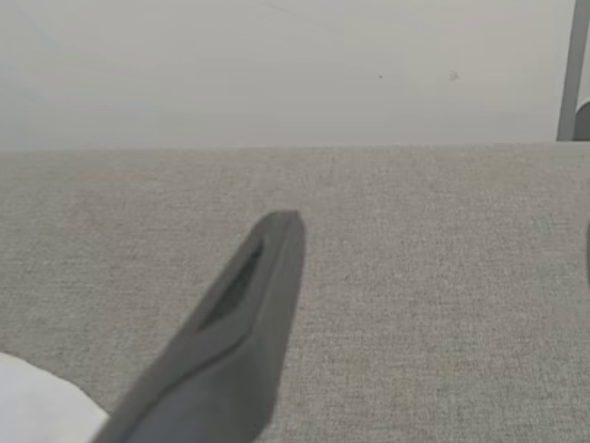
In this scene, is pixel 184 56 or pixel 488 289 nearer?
pixel 488 289

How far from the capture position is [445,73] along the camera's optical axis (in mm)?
592

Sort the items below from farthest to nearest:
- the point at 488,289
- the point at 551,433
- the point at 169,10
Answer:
1. the point at 169,10
2. the point at 488,289
3. the point at 551,433

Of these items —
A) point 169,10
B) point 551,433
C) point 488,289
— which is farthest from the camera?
point 169,10

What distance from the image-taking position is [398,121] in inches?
24.56

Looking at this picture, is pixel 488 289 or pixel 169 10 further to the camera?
pixel 169 10

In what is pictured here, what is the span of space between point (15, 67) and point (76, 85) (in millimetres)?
48

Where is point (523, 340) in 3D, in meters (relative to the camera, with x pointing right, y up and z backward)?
(0.094, -0.050, -0.298)

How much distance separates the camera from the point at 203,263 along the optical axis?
35.3 centimetres

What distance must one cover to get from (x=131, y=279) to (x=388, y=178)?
5.60 inches

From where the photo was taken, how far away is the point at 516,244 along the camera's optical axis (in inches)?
13.66

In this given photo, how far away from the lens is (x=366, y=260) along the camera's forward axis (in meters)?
0.346

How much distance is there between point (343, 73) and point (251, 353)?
527mm

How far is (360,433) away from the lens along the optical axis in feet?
0.894

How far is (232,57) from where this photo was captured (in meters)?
0.599

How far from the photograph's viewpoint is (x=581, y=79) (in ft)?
2.093

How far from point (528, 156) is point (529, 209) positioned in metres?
0.060

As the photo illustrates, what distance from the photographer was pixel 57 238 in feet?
1.232

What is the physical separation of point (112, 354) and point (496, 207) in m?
0.191

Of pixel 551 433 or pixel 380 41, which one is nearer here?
pixel 551 433

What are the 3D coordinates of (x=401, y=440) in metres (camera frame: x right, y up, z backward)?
(0.039, -0.077, -0.269)

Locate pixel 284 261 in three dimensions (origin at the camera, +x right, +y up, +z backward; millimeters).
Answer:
(-1, -5, -105)

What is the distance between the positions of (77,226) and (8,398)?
0.374 feet
